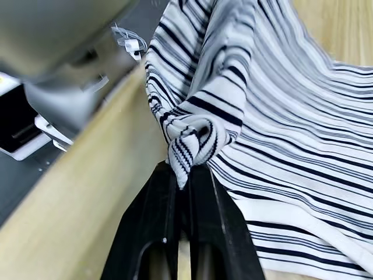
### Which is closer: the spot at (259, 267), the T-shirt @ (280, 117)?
The spot at (259, 267), by the look of it.

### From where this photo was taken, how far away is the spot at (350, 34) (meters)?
0.249 metres from the camera.

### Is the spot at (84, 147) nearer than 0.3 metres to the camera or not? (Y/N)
Y

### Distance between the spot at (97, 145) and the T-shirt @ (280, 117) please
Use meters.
About 0.166 metres, straight-line.

